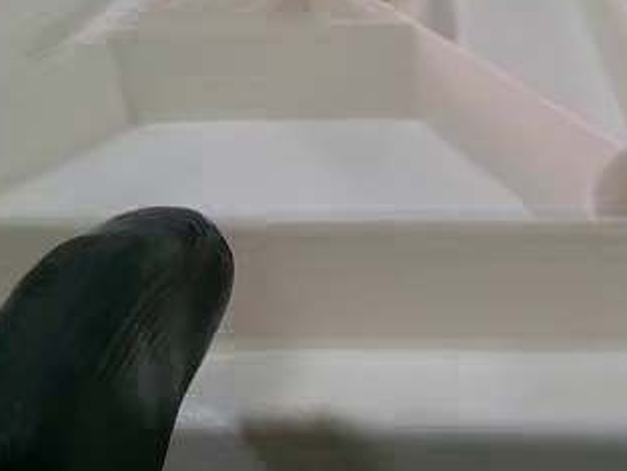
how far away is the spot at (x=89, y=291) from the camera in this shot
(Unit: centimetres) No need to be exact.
Around 8 cm
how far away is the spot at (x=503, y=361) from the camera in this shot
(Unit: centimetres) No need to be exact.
Around 13 cm
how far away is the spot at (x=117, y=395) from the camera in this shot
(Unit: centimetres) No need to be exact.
Around 7 cm
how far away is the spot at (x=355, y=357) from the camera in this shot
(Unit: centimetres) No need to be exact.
Around 14 cm
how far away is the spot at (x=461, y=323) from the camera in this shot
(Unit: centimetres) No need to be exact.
Around 14 cm
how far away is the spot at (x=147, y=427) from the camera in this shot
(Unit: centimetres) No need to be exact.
Around 8 cm
